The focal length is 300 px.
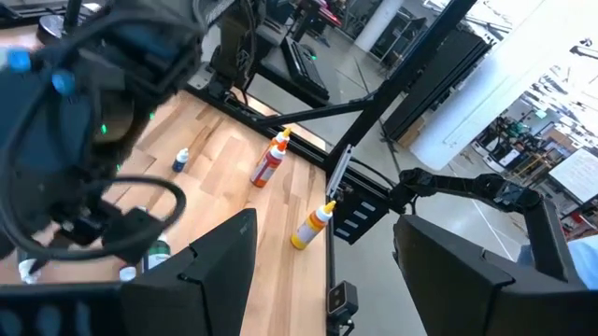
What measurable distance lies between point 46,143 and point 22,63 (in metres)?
0.046

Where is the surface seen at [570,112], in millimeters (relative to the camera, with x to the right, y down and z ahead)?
(3719, -825, 4140)

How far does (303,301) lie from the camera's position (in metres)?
0.485

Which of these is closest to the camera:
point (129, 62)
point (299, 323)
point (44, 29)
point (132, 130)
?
point (129, 62)

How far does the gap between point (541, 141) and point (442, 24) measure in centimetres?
497.0

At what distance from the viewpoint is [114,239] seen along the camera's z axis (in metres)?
0.265

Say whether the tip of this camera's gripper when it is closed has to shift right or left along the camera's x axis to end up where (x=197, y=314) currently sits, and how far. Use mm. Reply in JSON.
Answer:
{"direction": "left", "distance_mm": 29}

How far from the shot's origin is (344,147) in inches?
31.28

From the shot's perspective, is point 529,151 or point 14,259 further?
point 529,151

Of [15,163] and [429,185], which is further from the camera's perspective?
[429,185]

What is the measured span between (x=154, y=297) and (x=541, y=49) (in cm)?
437.1

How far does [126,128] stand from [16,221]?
0.293 feet

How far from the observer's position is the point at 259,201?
60.1cm

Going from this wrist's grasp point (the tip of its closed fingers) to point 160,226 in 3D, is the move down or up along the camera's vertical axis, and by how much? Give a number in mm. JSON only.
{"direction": "down", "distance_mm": 35}

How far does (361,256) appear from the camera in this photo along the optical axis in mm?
2022

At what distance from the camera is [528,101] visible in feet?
14.332

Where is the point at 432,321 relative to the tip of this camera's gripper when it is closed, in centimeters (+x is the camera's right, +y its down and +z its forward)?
(2.6, 2.2, -2.7)

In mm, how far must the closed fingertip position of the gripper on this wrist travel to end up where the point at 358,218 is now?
830

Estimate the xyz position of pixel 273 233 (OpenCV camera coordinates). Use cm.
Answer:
(-5.2, 11.4, 55.8)

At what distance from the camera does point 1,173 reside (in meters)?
0.179

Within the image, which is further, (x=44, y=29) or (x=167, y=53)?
(x=44, y=29)

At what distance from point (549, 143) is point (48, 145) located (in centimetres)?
555.2

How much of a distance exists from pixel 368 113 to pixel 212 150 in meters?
0.371

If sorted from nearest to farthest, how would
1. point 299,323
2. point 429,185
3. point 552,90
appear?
point 299,323, point 429,185, point 552,90

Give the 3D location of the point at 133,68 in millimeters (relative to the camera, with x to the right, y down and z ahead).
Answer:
(-128, -79, 228)

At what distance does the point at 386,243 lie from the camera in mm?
2318

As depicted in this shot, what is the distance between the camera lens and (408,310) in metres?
1.892
